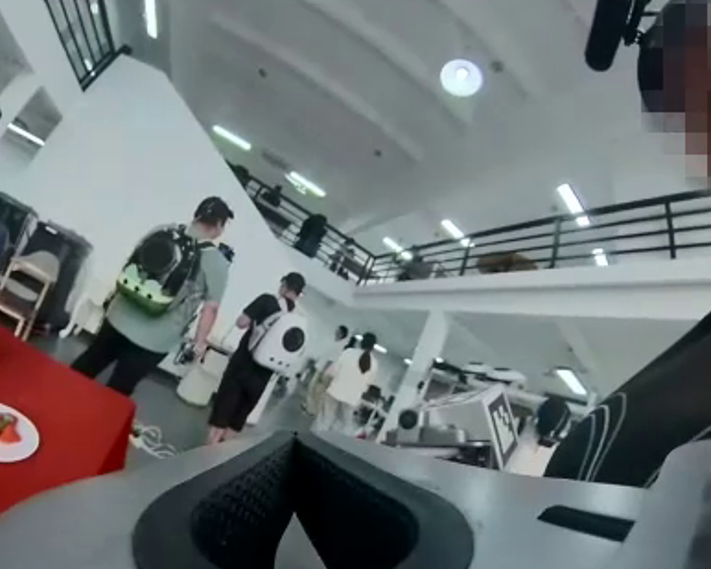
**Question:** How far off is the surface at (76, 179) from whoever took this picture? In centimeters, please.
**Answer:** 214.1 centimeters from the camera.

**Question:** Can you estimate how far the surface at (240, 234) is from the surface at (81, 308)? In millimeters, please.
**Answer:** Close to 2074 millimeters.

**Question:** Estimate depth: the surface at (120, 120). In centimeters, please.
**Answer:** I'd estimate 248.0 centimeters.

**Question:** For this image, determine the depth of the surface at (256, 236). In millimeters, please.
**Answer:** Close to 3354 millimeters.

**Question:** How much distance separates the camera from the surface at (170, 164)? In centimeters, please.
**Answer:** Maybe 282.7 centimeters.

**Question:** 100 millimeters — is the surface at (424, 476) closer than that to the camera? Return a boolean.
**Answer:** true

